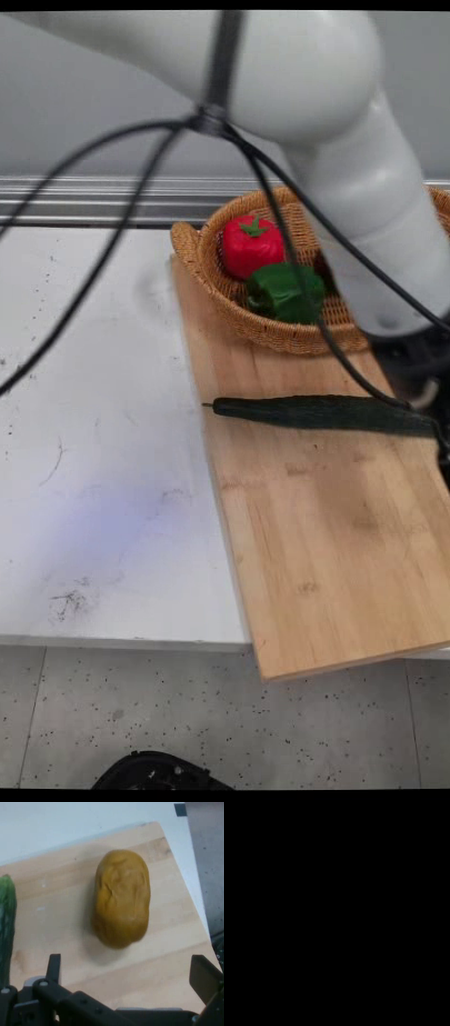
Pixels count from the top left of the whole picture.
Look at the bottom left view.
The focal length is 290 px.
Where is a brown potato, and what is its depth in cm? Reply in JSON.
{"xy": [121, 896], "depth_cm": 25.8}
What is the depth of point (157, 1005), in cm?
28.7
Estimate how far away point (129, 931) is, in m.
0.25
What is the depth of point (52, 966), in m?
0.15
